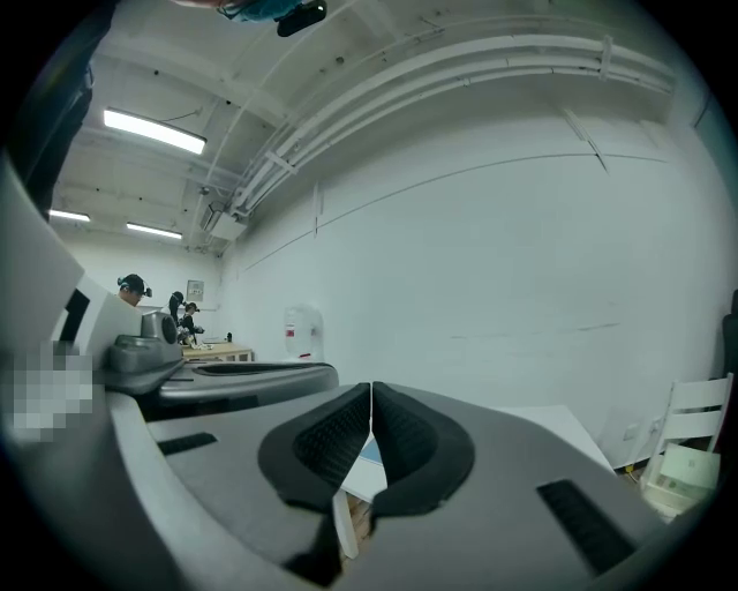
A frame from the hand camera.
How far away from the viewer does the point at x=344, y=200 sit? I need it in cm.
Approx. 151.8 centimetres.
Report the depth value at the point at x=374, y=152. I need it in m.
Approx. 1.379 metres.
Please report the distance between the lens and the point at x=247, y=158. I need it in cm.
Approx. 171.2 centimetres.
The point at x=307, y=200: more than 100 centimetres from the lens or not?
Yes.
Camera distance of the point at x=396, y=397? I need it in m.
Approx. 0.089 metres.
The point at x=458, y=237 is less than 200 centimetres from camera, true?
Yes.
